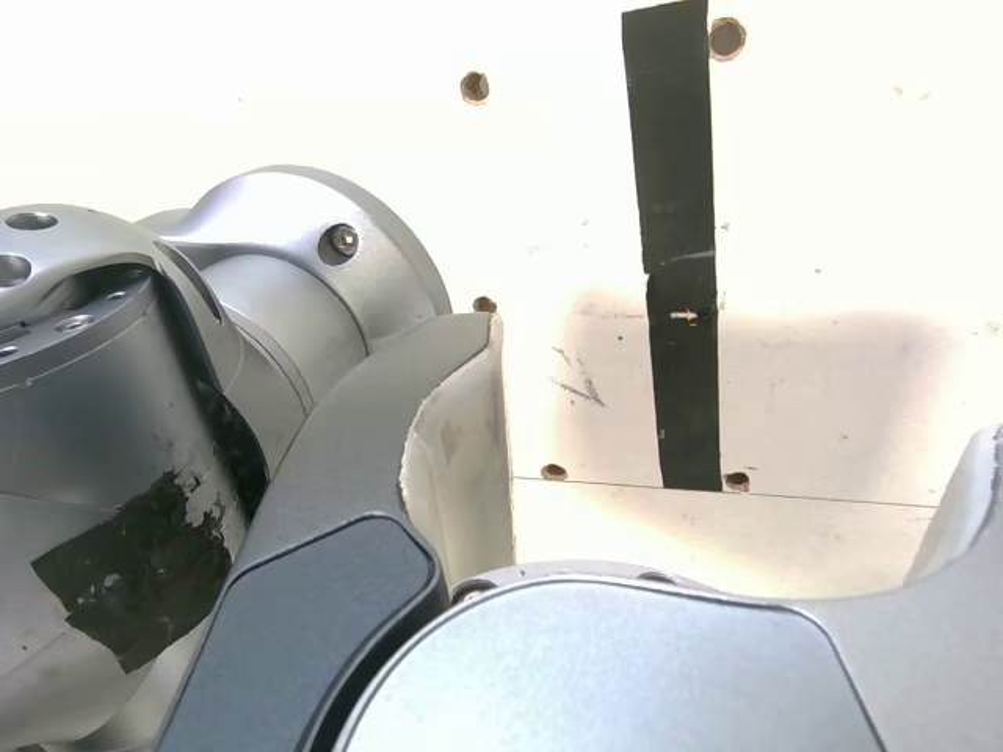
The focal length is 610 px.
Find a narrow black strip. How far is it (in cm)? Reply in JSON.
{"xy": [666, 35], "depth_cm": 14.6}
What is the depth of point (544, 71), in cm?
15.9
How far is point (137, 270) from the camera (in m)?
0.121
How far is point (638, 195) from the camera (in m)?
0.168
